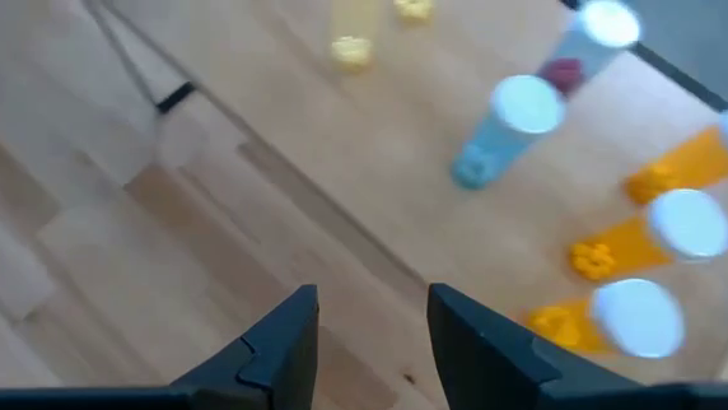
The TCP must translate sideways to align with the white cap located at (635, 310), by 91 mm right.
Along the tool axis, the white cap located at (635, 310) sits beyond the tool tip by 26 mm.
